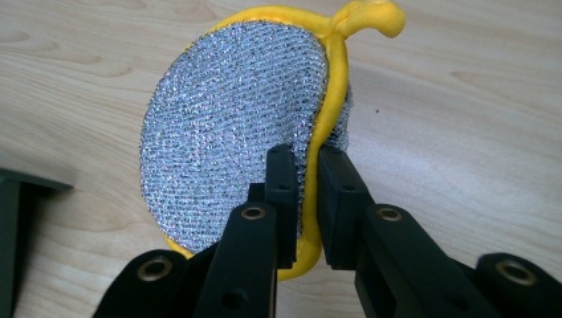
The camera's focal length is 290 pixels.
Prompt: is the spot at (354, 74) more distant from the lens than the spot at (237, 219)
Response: Yep

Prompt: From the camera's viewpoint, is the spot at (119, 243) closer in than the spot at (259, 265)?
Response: Nope

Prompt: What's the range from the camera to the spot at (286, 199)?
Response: Approximately 7.7cm.

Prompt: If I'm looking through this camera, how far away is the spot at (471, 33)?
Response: I'd estimate 18.6cm.

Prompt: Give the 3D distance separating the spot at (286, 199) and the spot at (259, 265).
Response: That's roughly 2.4cm.

